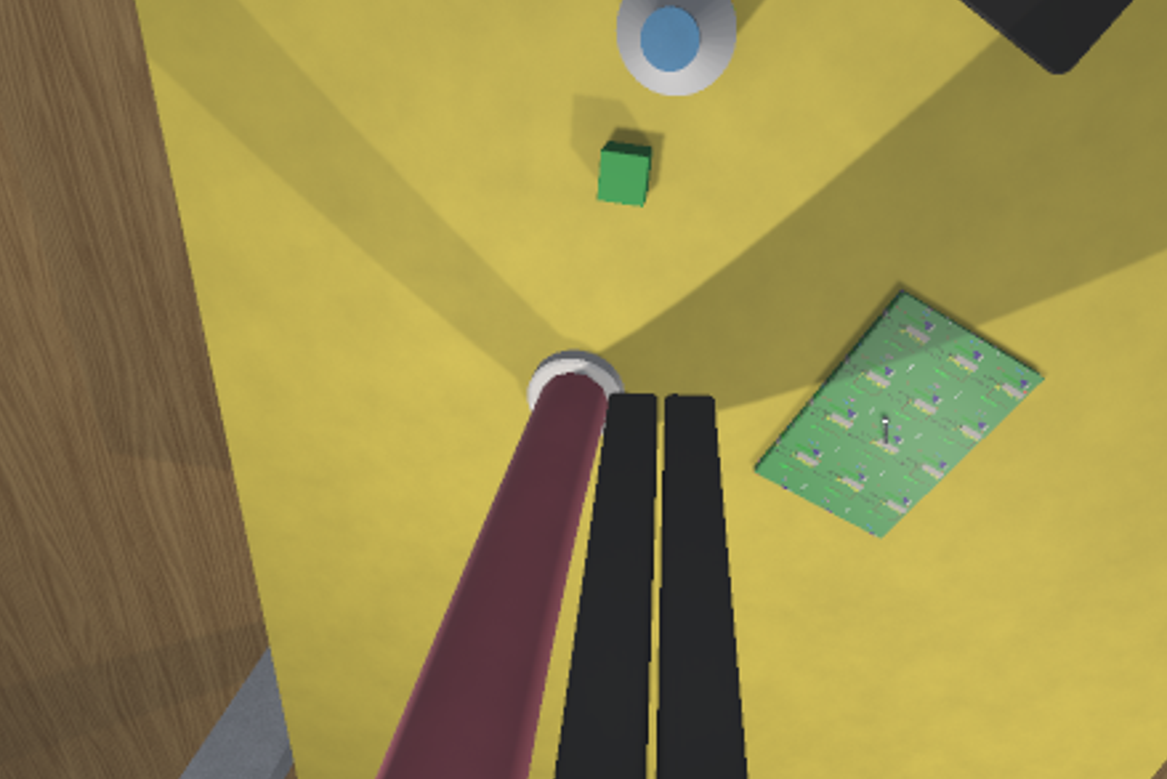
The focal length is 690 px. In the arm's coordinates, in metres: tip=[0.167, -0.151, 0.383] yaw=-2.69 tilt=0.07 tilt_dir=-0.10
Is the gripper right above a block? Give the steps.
Block: at (626, 174)
Going straight down, the gripper lands at: (710, 67)
Offset right in the image ≈ -0.059 m
Offset up in the image ≈ -0.075 m
Image right, in the arm's axes = (cos(yaw), sin(yaw)) = (cos(-2.69), sin(-2.69)) = (-0.900, -0.436)
Image up, in the arm's axes = (-sin(yaw), cos(yaw)) = (0.436, -0.900)
Move = offset right · image right + offset up · image up = -0.059 · (-0.900, -0.436) + (-0.075) · (0.436, -0.900) = (0.020, 0.093) m
Goal = tip + move = (0.167, -0.151) + (0.020, 0.093) = (0.187, -0.058) m
Distance to move = √(0.020² + 0.093²) = 0.095 m
Lined up (within 0.02 m)? 0.095 ≥ 0.02, so no
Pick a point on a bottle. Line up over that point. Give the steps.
Bottle: at (676, 30)
Going straight down, the gripper lands at: (710, 67)
Offset right in the image ≈ -0.016 m
Offset up in the image ≈ 0.036 m
Image right, in the arm's axes = (cos(yaw), sin(yaw)) = (cos(-2.69), sin(-2.69)) = (-0.900, -0.436)
Image up, in the arm's axes = (-sin(yaw), cos(yaw)) = (0.436, -0.900)
Move = offset right · image right + offset up · image up = -0.016 · (-0.900, -0.436) + 0.036 · (0.436, -0.900) = (0.030, -0.025) m
Goal = tip + move = (0.167, -0.151) + (0.030, -0.025) = (0.197, -0.176) m
Distance to move = √(0.030² + (-0.025)²) = 0.039 m
Lined up before the move (within 0.02 m)? 0.039 ≥ 0.02, so no
